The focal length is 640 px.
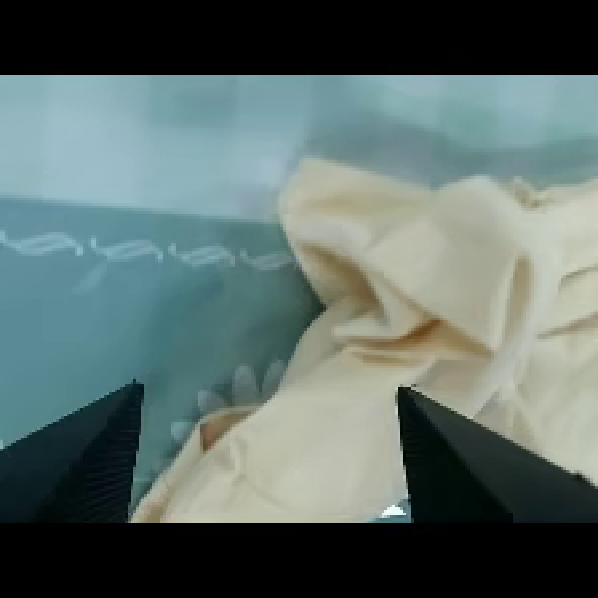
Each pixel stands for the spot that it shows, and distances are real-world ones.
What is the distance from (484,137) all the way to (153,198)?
0.623ft

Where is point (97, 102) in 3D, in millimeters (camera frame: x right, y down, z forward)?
(-72, -82, 255)

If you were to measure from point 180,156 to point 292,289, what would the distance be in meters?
0.08

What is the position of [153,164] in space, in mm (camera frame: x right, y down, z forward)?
(-53, -61, 270)

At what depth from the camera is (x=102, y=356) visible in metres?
0.28

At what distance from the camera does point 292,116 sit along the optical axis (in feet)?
0.97

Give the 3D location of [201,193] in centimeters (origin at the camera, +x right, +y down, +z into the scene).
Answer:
(-3.4, -5.1, 28.3)

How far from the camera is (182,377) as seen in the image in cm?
29.6

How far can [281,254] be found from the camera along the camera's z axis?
0.31 meters

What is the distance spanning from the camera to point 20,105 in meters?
0.24

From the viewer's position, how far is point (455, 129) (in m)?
0.34

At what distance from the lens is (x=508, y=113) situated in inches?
14.00

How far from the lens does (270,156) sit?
29.5cm

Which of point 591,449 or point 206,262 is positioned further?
point 591,449

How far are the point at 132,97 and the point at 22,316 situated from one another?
0.325ft

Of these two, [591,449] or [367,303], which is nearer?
[367,303]

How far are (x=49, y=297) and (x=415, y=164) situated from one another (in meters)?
0.19

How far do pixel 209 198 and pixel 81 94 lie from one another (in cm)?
6.7

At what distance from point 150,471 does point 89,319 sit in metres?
0.08

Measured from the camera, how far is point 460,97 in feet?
1.11
